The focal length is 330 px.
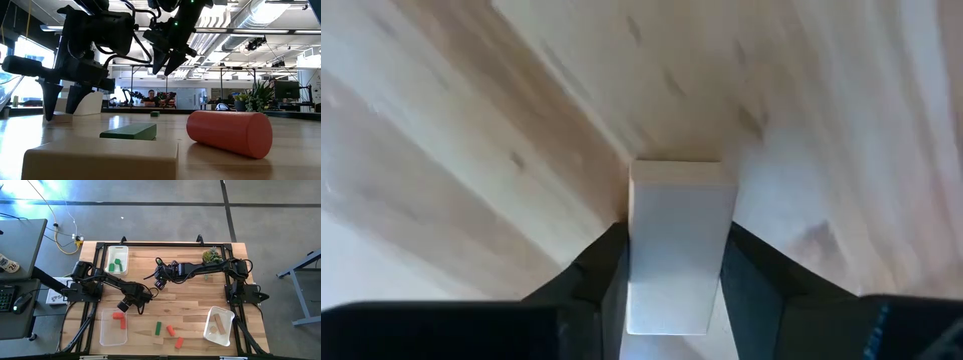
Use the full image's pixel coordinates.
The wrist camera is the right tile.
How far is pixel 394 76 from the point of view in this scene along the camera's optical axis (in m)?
0.083

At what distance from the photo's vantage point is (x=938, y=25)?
0.273ft

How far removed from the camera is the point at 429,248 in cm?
11.3

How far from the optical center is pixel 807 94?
0.298ft

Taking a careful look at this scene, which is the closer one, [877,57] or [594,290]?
[594,290]

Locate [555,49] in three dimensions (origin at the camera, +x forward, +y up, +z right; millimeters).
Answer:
(82, 34, -22)

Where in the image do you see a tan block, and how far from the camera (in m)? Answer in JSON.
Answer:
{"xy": [676, 253], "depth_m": 0.097}

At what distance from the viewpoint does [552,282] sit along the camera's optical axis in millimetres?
66

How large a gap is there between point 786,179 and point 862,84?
34mm

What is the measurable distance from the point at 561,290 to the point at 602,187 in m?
0.045

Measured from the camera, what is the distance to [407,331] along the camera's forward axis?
3.5 centimetres

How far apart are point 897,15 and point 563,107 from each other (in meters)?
0.089

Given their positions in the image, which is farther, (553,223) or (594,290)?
(553,223)

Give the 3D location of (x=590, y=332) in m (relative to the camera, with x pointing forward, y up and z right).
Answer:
(0.056, -0.026, -0.009)

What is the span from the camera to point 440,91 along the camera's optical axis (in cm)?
8.5

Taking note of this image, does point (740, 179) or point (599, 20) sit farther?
point (740, 179)

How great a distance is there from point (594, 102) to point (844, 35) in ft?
0.222

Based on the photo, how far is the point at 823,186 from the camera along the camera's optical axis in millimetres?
108
